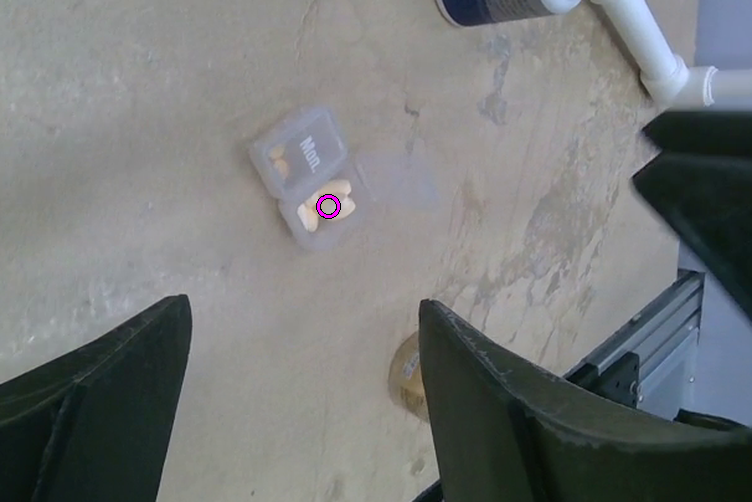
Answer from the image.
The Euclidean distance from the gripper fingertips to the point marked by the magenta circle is 4.3 in.
